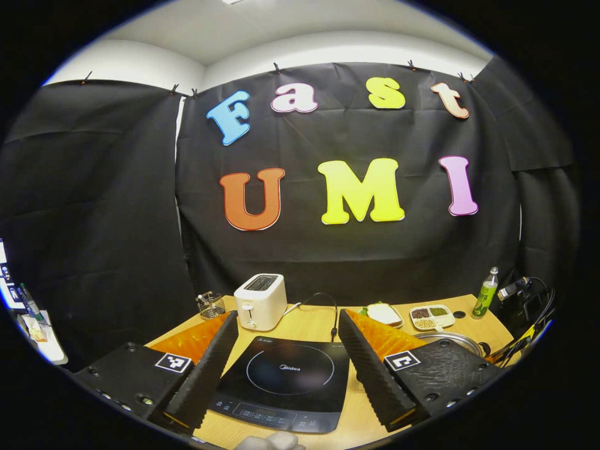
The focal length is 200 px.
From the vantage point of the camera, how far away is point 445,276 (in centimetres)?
67.5

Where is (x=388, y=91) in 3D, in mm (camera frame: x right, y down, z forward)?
(427, -719, 675)

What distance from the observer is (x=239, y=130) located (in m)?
0.804

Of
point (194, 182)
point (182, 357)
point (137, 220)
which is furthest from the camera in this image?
point (194, 182)

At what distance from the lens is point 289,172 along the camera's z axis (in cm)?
78.8

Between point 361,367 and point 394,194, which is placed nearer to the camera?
point 361,367

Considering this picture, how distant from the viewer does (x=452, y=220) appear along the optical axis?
65.5cm

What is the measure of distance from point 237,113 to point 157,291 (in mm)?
1028

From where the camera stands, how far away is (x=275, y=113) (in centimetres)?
77.0

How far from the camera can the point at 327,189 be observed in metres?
0.767

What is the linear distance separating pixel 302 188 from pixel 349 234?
0.903 ft

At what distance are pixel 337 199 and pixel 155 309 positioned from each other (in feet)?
3.228

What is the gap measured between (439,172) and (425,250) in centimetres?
37.4

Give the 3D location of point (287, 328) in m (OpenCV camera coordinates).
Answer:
(-0.036, 0.376, 0.562)

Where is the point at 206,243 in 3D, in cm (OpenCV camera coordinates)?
(-43.7, 9.7, 86.0)

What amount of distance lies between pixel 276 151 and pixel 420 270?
0.825 meters

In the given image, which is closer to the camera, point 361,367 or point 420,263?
point 361,367

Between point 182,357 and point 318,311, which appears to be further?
point 318,311

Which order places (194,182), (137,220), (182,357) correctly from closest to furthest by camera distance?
(182,357), (137,220), (194,182)

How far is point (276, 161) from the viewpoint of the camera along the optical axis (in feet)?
2.598

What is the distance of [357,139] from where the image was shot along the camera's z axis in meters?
0.733

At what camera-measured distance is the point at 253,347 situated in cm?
40.3

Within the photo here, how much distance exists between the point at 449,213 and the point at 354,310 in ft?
1.914
